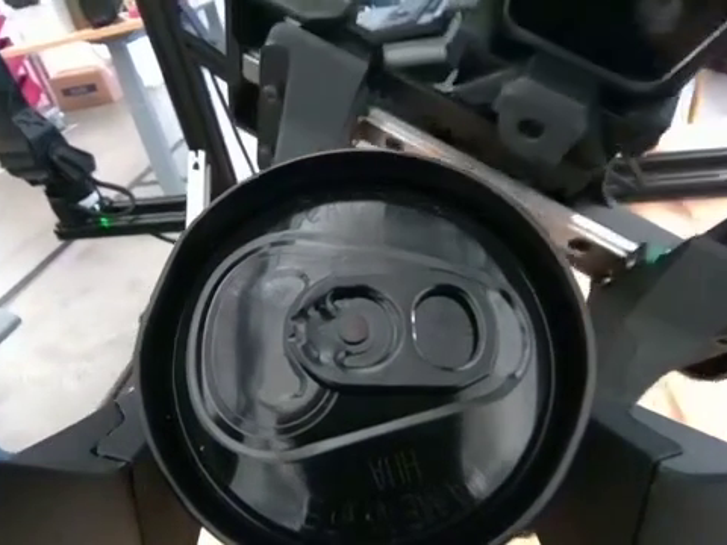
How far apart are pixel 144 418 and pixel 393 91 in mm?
114

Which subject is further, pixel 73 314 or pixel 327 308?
pixel 73 314

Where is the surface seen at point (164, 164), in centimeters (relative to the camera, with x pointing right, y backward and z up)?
(-105.6, -250.1, 57.4)

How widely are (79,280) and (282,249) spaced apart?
2544 millimetres

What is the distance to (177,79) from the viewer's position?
1.662ft

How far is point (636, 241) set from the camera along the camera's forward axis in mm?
146

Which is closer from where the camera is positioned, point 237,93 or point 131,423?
point 131,423

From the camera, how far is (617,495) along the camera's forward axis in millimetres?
68

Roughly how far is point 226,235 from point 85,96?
5165 millimetres

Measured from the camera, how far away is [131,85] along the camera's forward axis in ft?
7.221

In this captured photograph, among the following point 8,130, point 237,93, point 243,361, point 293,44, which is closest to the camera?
point 243,361

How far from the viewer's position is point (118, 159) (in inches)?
122.52

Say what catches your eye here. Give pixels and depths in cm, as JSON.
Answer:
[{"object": "lid", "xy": [358, 333], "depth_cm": 6.0}]

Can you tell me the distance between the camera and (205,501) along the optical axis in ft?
0.194

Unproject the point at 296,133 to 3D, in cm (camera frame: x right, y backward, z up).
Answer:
(-1.8, -13.0, 3.7)

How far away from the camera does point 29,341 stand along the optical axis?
188.6cm

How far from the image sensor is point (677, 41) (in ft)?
0.394

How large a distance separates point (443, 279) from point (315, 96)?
0.081m
